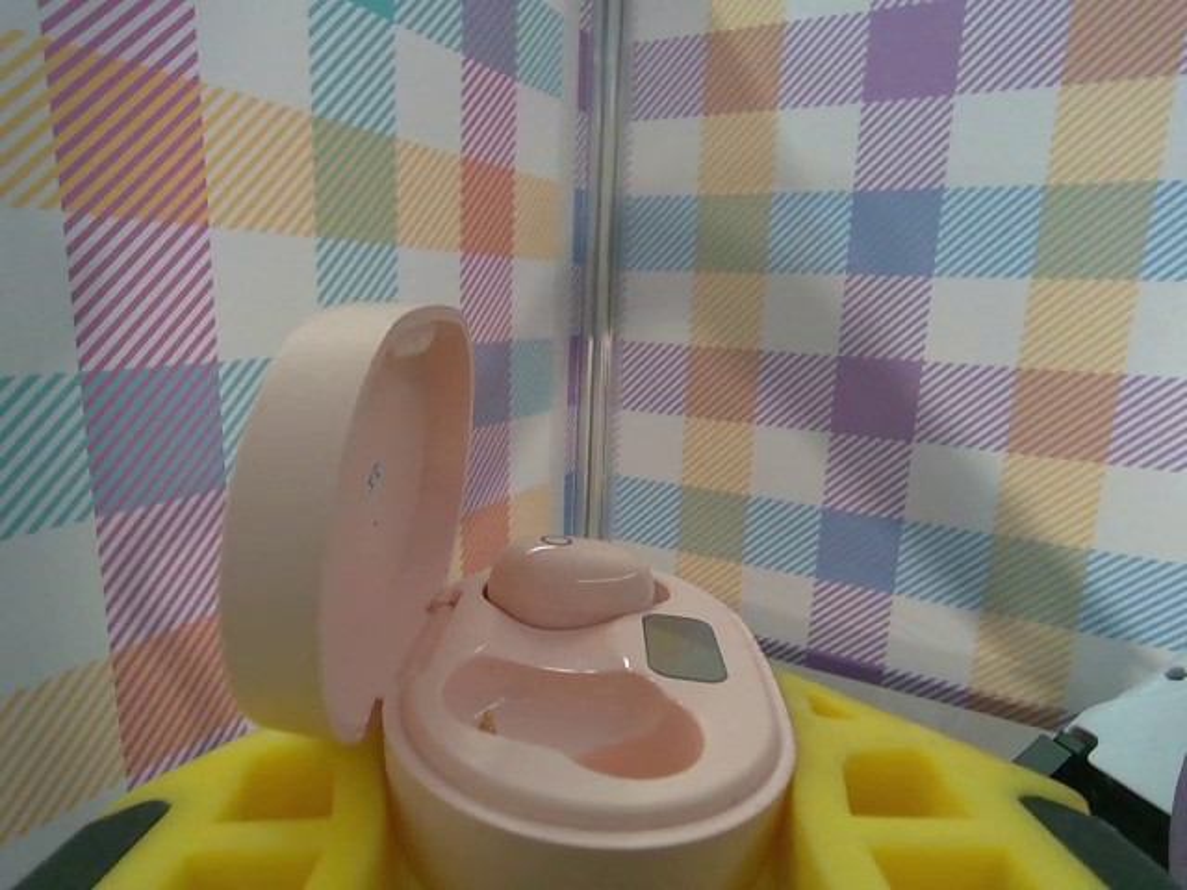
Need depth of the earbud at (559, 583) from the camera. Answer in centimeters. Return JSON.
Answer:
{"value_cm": 8.6}
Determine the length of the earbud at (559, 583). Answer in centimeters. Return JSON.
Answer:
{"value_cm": 2.0}
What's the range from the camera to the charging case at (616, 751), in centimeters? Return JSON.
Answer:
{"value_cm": 6.6}
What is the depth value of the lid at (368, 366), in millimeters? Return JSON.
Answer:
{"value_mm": 55}
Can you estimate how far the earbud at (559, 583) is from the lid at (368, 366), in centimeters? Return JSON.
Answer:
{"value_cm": 4.0}
